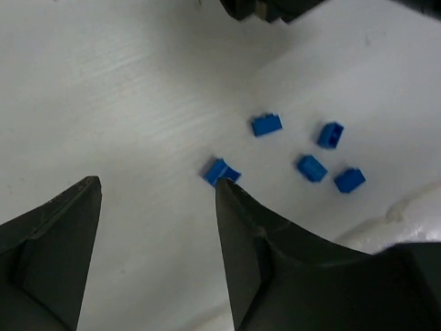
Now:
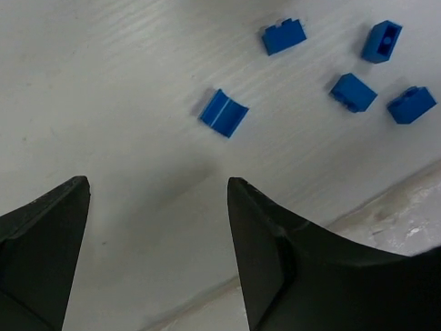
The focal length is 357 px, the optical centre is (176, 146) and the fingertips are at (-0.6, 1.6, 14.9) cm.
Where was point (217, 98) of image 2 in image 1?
[219, 164]
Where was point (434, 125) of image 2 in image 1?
[364, 195]
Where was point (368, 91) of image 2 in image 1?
[321, 168]
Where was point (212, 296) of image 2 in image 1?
[205, 318]
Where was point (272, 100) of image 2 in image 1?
[256, 169]
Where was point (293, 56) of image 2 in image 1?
[272, 139]
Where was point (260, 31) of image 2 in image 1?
[250, 119]
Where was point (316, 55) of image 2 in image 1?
[288, 139]
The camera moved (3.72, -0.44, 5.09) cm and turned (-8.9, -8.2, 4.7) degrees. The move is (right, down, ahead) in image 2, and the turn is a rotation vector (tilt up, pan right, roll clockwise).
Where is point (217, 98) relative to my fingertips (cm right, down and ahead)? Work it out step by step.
In image 1: (219, 164)
Lens distortion: small
Corrected for the turn = (219, 164) rotated by (8.9, 8.2, -4.7) degrees = (272, 102)
Disparity in x = 272 - 217 = 55 px
Pixels from centre = 272 - 176 = 96 px
Depth = (focal length * move right - pixels from centre * move ahead) / disparity = (357 * 3.72 - 96 * 5.09) / 55 = (1328.04 - 488.64) / 55 = 839.4 / 55 = 15.3 cm
Right of the camera = (x - centre x) * depth / focal length = (217 - 176) * 15.3 / 357 = 1.8 cm
Down from the camera = (y - centre y) * depth / focal length = (98 - 146) * 15.3 / 357 = -2.1 cm
Offset = (right, down, depth) - fingertips = (1.8, -2.1, 15.3) - (-0.6, 1.6, 14.9) = (2.4, -3.7, 0.4) cm
If I closed now, would that point be between the fingertips? no
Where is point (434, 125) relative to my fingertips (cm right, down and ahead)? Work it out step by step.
In image 1: (364, 195)
Lens distortion: small
Corrected for the turn = (364, 195) rotated by (8.9, 8.2, -4.7) degrees = (435, 122)
Disparity in y = 122 - 125 = -3 px, too small to triangulate
Depth by eye: about 16.5 cm
Right of the camera: about 12.1 cm
Down from the camera: about -1.0 cm
Offset = (right, down, depth) - fingertips = (12.1, -1.0, 16.5) - (-0.6, 1.6, 14.9) = (12.7, -2.6, 1.6) cm
If I closed now, would that point be between the fingertips? no
